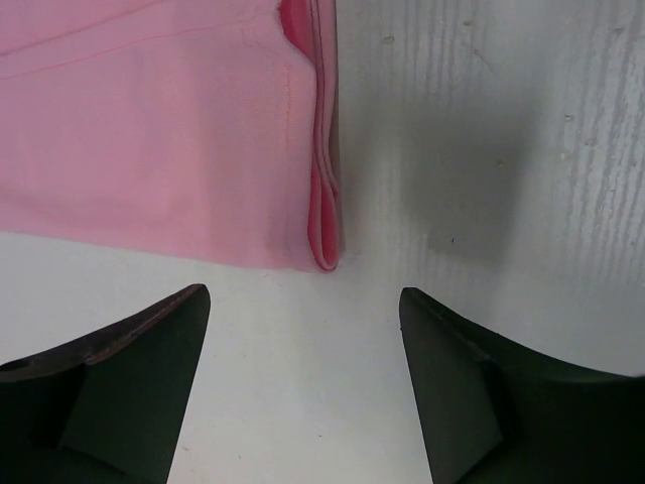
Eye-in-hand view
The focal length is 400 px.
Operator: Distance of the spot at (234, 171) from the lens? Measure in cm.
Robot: 19
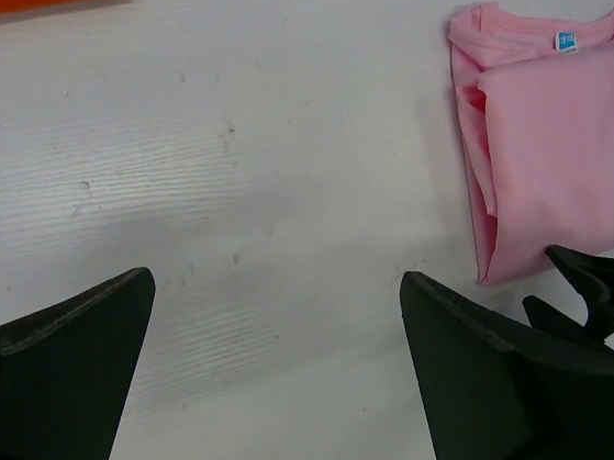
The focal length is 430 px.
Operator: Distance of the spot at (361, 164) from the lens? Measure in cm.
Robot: 32
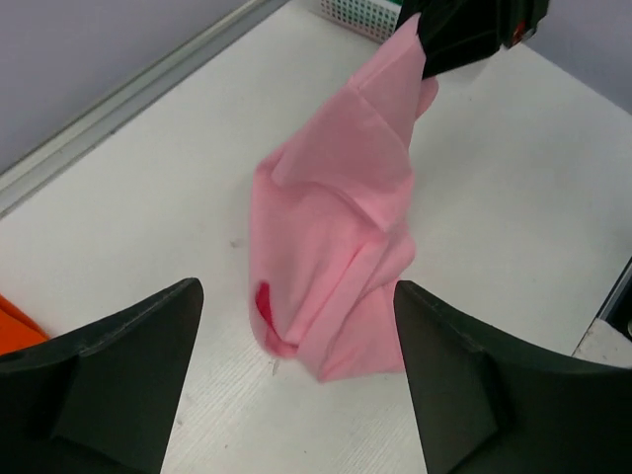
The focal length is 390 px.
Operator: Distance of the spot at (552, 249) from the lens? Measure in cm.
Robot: 56
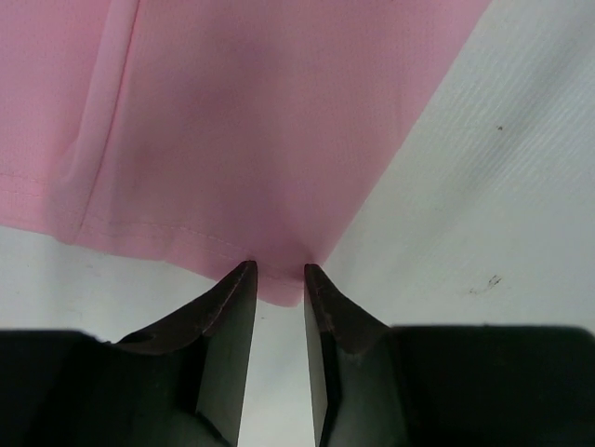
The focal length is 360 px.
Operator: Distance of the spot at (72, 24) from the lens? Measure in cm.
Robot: 11
